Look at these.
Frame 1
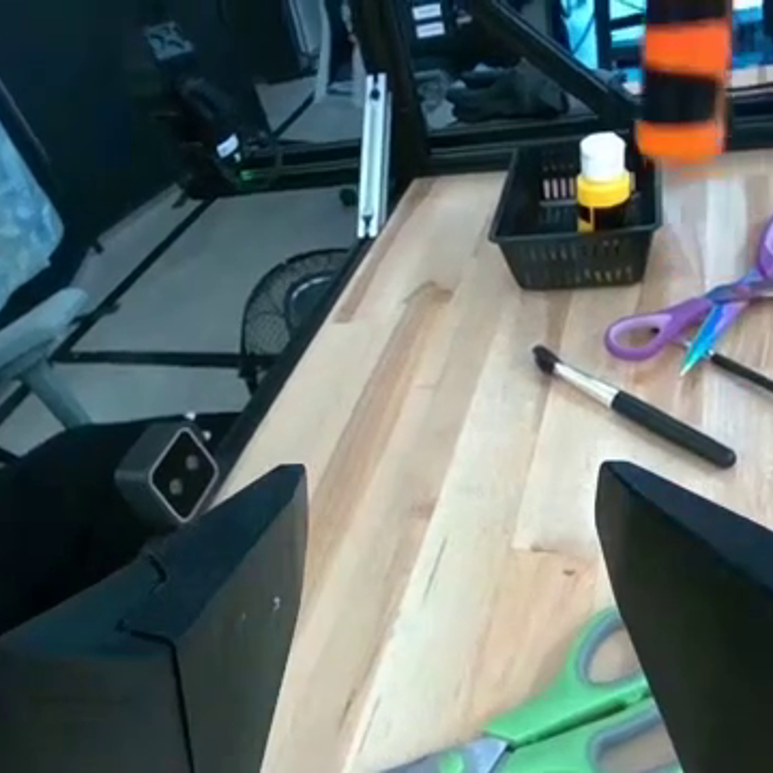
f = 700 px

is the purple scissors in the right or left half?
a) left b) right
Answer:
b
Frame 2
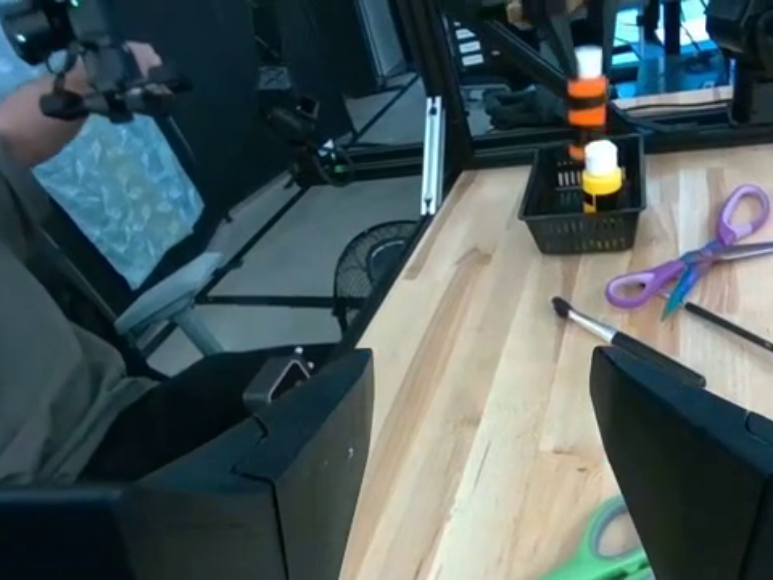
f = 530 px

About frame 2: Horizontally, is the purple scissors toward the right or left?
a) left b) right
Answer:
b
